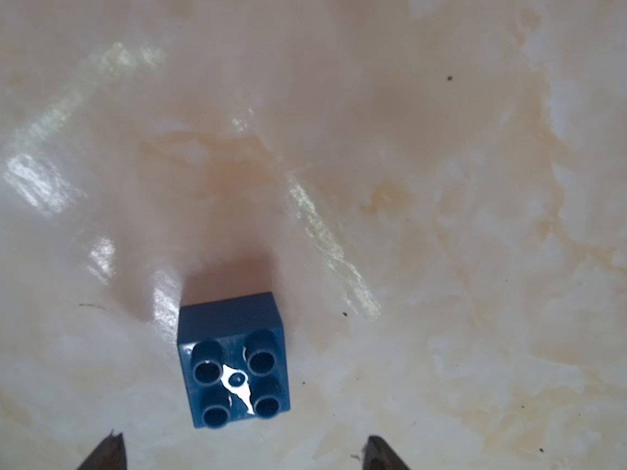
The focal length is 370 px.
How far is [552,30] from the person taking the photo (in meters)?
0.121

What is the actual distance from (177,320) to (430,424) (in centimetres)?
11.7

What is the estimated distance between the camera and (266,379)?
0.112 metres

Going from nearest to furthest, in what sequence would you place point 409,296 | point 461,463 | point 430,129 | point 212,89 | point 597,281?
point 212,89 → point 430,129 → point 409,296 → point 597,281 → point 461,463

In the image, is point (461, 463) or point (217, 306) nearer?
point (217, 306)

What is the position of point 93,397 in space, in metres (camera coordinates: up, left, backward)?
(-0.055, 0.079, -0.119)

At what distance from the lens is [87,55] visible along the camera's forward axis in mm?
86

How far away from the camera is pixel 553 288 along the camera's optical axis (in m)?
0.158

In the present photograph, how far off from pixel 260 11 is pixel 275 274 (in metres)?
0.072

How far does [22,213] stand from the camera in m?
0.093

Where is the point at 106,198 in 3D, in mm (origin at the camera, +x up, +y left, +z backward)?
(10, 61, -99)

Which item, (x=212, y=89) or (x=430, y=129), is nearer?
(x=212, y=89)

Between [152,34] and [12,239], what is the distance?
6.8 cm

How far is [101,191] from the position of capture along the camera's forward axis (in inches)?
3.85

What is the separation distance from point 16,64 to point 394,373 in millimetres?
156

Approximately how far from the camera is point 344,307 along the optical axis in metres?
0.135

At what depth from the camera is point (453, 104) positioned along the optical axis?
0.120 meters

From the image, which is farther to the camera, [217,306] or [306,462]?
[306,462]

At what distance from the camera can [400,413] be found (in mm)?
161

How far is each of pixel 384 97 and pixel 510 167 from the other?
5.0cm

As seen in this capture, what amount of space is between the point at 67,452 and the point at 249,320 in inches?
3.60

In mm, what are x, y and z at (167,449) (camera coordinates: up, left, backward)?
(-80, 58, -136)

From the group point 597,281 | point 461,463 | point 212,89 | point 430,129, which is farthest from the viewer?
point 461,463
